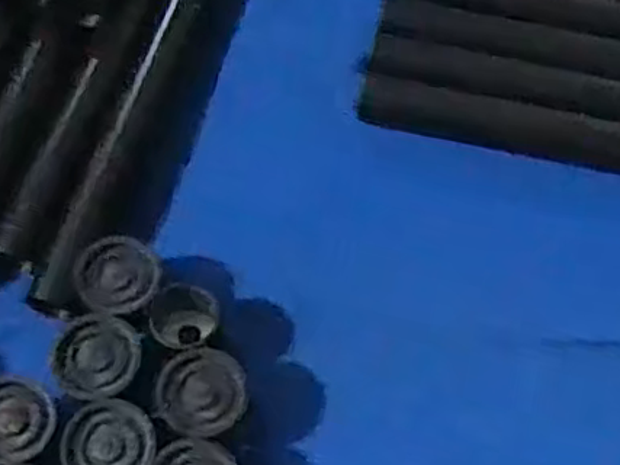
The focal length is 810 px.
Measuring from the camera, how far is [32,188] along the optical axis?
1.223ft

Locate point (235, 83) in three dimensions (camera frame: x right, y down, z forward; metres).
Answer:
(-0.039, -0.078, 0.422)

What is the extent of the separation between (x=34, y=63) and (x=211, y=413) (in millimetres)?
201

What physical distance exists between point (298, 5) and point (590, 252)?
0.677 ft

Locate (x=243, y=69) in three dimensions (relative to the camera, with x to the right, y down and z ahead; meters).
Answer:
(-0.035, -0.086, 0.428)

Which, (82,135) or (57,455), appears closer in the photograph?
(57,455)

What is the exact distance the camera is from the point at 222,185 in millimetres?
394

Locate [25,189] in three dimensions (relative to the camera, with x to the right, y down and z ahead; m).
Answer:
(-0.132, -0.020, 0.372)

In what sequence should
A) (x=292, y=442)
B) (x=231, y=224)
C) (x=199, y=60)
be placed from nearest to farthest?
(x=292, y=442), (x=231, y=224), (x=199, y=60)

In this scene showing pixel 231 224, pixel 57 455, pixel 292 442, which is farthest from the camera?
pixel 231 224

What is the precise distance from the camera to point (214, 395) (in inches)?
12.70

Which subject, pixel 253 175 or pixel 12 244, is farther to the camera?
pixel 253 175

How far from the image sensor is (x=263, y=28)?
0.443 m

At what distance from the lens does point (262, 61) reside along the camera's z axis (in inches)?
17.06

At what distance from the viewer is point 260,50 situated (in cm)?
43.6

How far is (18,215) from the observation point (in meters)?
0.367

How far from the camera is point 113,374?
0.325 meters

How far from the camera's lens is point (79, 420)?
314mm

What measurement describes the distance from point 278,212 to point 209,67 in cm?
8.8

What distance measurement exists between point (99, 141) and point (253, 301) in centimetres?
10.9

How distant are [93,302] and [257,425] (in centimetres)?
8.6

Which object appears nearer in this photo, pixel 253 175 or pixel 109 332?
pixel 109 332

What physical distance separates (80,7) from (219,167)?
108 mm
